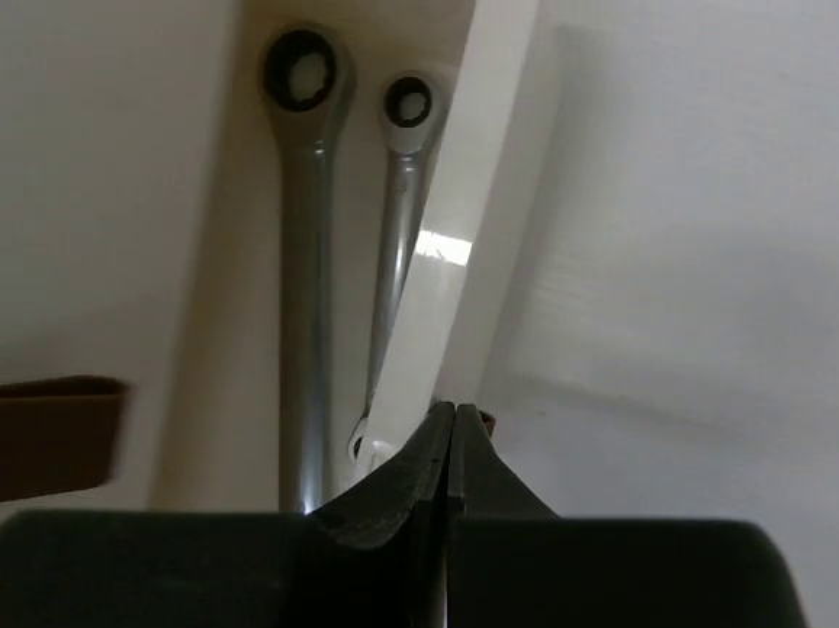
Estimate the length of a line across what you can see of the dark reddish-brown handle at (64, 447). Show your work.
Physical span: about 2.3 cm
Opposite edges: (64, 377), (64, 492)
Apparent span = 492 - 377 = 115 px
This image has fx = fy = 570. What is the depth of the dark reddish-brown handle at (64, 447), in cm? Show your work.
Distance = focal length * physical span / apparent span = 570 * 2.3 / 115 = 11.4 cm
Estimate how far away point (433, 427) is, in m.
0.12
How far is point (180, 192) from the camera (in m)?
0.13
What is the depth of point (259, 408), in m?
0.22
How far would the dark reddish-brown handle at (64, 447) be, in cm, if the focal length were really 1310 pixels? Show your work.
Distance = focal length * physical span / apparent span = 1310 * 2.3 / 115 = 26.2 cm
